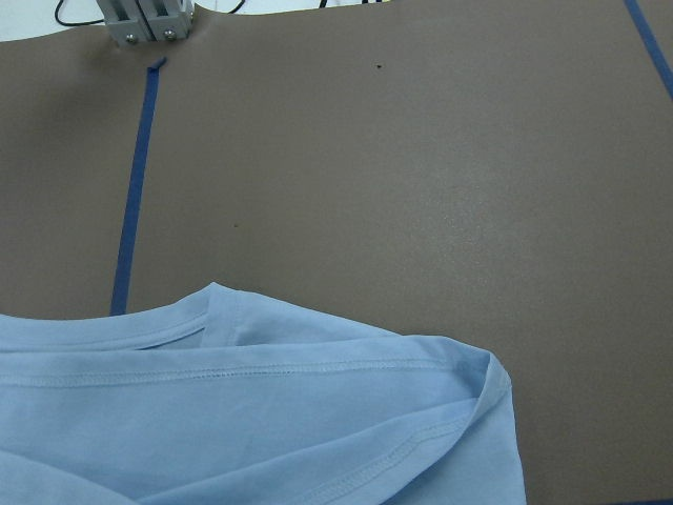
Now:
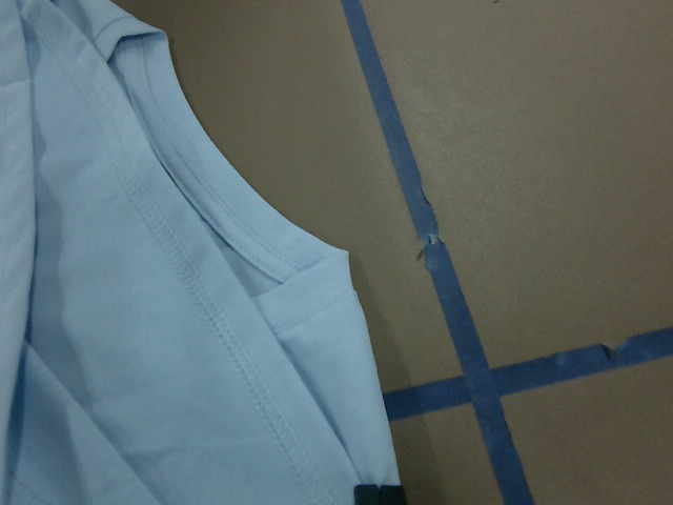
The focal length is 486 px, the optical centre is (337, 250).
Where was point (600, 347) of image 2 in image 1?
out of view
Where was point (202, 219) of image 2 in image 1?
out of view
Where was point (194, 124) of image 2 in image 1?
out of view
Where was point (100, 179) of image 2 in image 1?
out of view
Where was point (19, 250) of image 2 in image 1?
out of view
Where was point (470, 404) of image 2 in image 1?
out of view
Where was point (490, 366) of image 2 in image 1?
out of view
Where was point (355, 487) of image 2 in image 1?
out of view
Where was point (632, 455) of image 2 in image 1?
out of view
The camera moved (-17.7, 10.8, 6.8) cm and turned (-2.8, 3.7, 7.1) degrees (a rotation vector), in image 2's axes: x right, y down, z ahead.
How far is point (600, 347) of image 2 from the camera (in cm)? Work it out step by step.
Match in image 1: out of view, so can't triangulate
Depth ≈ 18.1 cm
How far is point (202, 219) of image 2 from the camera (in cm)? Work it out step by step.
Match in image 1: out of view, so can't triangulate
Depth ≈ 21.4 cm
